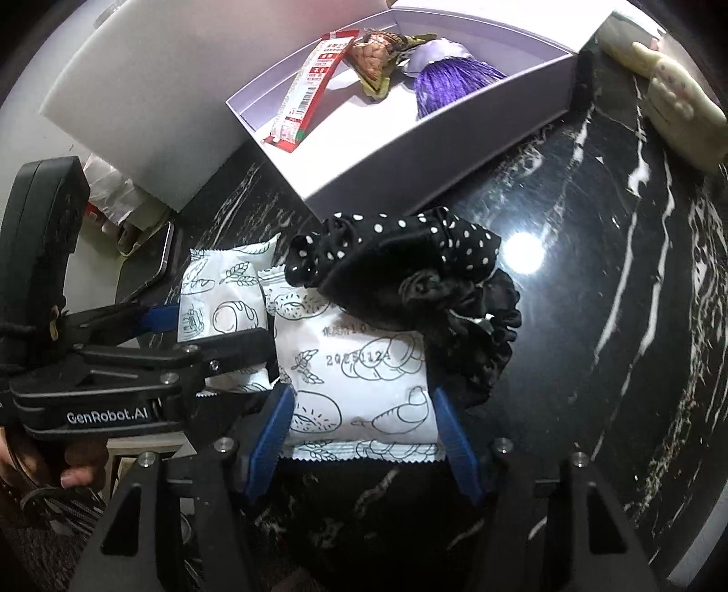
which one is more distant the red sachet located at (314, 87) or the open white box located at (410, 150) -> the red sachet
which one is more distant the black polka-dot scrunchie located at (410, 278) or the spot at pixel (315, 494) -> the spot at pixel (315, 494)
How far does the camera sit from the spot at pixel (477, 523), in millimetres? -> 98 mm
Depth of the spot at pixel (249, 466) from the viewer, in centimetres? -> 6.7 cm
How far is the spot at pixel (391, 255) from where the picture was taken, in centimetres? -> 9.1 cm
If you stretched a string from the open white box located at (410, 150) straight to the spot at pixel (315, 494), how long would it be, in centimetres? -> 18.0 cm
